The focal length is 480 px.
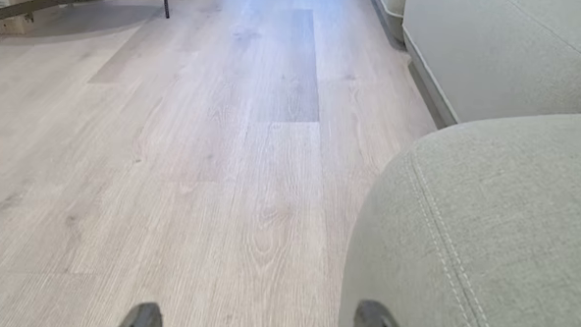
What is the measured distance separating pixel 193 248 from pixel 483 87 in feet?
1.875

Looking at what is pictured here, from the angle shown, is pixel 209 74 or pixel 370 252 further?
pixel 209 74

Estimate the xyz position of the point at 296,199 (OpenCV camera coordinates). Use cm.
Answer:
(1.3, 7.7, 100.1)

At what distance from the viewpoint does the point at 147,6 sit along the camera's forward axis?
2.492m

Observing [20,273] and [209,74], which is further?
[209,74]

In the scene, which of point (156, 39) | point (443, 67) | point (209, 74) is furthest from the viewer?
point (156, 39)

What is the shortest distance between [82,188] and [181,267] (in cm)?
36.7

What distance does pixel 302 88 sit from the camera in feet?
5.010

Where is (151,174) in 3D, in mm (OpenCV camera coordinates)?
(-310, 27, 1092)

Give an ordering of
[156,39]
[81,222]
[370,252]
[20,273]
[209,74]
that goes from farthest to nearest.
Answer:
[156,39]
[209,74]
[81,222]
[20,273]
[370,252]

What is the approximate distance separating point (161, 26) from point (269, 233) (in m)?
1.537

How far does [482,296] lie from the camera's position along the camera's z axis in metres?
0.280

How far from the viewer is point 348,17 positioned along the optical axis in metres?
2.205

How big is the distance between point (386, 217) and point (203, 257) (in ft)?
1.664

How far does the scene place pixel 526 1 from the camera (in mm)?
870

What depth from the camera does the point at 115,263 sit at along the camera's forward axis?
821mm

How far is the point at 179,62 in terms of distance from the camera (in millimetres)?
1765

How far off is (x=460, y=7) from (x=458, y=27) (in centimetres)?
4.9

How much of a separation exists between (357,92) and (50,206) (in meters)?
0.901

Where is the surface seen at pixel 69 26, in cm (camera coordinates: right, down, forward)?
(-96.5, -59.2, 218.9)

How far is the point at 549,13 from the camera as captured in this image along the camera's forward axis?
0.798 metres

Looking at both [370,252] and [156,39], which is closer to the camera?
[370,252]

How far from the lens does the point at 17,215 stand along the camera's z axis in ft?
3.111
